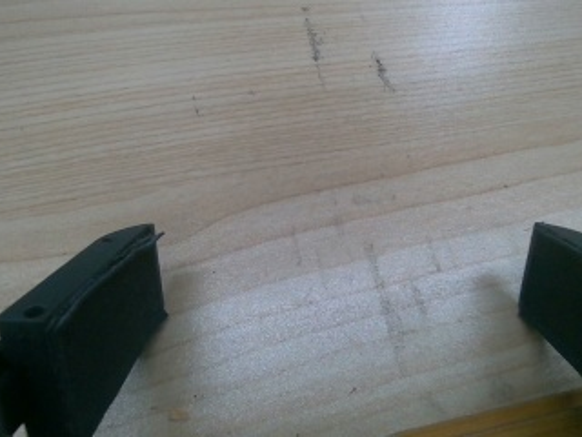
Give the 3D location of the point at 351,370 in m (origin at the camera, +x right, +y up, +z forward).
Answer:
(0.015, -0.036, 0.093)

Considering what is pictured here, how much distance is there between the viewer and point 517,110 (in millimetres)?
128

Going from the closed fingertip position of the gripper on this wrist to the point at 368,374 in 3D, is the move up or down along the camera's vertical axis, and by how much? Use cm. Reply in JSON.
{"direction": "down", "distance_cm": 2.9}

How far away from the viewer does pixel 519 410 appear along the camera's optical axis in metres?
0.087

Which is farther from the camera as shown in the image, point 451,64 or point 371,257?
point 451,64

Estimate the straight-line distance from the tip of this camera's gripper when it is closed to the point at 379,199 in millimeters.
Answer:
19

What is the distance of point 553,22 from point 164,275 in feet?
0.540

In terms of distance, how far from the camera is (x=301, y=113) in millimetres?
129

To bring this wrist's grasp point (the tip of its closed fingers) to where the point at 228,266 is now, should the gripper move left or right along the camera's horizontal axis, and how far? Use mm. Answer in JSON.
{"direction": "left", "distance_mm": 29}

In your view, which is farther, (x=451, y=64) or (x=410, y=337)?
(x=451, y=64)

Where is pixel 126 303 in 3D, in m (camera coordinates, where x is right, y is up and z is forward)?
(-0.031, -0.016, 0.074)

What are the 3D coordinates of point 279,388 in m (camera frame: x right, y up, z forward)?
(-0.003, -0.040, 0.092)

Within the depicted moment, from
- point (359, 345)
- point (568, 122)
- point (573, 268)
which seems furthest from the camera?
point (568, 122)

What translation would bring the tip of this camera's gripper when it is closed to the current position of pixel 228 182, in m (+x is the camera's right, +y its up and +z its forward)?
(-0.030, 0.018, 0.005)

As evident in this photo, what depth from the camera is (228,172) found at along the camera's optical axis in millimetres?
120

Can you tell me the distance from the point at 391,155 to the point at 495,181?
1.23 inches

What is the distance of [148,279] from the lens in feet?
0.265

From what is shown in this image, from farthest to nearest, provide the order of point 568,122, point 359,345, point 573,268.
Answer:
point 568,122, point 359,345, point 573,268

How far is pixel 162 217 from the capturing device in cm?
11.3

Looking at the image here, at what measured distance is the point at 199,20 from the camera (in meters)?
0.150

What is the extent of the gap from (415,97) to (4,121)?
13.6 centimetres

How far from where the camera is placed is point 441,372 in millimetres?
93

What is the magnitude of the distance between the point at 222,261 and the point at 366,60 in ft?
0.286

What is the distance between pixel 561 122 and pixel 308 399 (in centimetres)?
11.6

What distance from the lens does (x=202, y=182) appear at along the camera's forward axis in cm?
11.8

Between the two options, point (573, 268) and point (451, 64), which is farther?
point (451, 64)

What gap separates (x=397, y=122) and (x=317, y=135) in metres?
0.026
